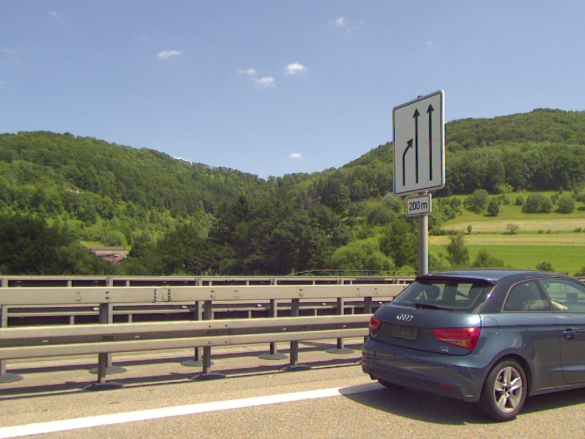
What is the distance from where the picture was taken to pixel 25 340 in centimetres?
583

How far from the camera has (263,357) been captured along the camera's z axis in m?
8.56

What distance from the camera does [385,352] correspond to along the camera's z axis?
531 centimetres

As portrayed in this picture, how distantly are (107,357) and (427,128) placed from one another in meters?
6.41

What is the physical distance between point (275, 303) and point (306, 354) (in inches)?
36.4

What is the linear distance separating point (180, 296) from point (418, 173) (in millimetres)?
5042

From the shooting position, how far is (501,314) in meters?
5.57

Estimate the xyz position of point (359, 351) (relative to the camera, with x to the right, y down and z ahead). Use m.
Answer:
(0.65, 1.23, 5.47)

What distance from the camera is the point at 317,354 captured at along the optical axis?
8.87 metres

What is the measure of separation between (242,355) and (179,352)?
1019mm

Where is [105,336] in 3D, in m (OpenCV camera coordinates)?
(-2.10, 1.26, 6.30)

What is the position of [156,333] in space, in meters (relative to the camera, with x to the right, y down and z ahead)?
(-1.61, 1.29, 6.63)

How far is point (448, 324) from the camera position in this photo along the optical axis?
16.9ft

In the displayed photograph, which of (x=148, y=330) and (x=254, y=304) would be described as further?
(x=254, y=304)

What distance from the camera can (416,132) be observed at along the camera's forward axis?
10.2 m

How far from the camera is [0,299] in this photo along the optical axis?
5959mm

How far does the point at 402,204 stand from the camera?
34.3 ft

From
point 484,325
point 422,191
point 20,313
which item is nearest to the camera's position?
point 484,325

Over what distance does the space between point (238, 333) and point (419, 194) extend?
4.54 metres

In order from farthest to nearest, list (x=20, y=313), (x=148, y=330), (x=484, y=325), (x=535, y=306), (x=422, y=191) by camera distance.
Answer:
(x=422, y=191) > (x=20, y=313) > (x=148, y=330) > (x=535, y=306) > (x=484, y=325)

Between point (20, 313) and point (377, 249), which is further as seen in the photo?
point (377, 249)

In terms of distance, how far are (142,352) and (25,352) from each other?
3.08m
